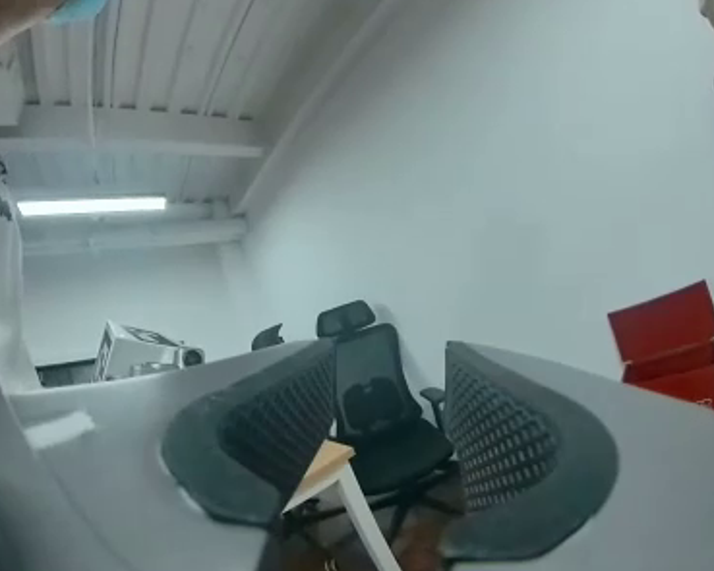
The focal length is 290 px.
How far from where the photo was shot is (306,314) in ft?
6.806

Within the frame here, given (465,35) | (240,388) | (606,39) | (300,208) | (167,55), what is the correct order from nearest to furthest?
1. (240,388)
2. (606,39)
3. (465,35)
4. (167,55)
5. (300,208)

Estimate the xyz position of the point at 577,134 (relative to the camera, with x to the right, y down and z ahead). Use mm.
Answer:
(676, -431, 660)

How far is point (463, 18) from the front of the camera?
77.8cm

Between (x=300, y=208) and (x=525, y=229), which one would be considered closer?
(x=525, y=229)

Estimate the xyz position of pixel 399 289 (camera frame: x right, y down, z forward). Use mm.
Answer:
(198, 21, 1378)

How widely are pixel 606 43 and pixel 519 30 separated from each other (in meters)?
0.310

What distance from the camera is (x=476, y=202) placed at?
0.983 meters

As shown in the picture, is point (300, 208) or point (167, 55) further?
point (300, 208)

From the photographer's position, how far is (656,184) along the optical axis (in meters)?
0.537

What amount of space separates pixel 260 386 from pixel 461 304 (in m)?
1.146

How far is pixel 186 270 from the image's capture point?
106.60 inches

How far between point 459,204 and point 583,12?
0.820 meters

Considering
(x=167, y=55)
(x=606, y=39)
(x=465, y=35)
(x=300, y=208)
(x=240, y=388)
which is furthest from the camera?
(x=300, y=208)

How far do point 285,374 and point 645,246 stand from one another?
3.239 feet

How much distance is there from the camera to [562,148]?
2.329 ft

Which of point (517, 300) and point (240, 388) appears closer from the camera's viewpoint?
point (240, 388)

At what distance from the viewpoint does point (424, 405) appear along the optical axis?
4.444 ft

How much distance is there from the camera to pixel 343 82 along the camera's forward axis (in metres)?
1.337

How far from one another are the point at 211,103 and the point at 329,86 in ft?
2.729

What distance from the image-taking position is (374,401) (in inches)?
53.38

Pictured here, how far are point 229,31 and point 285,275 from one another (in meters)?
1.648

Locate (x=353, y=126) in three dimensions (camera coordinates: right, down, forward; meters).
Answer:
(-0.035, -0.811, 1.360)
